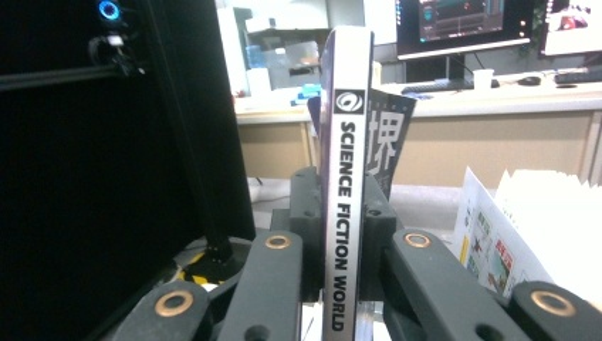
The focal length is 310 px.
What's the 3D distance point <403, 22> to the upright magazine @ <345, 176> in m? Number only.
1.81
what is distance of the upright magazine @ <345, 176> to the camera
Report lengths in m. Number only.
0.07
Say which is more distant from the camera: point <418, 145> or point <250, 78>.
point <250, 78>
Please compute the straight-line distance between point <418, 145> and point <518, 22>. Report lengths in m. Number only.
0.75
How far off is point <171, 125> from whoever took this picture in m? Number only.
1.43
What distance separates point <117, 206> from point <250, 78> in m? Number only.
4.04
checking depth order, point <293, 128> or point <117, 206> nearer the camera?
point <117, 206>
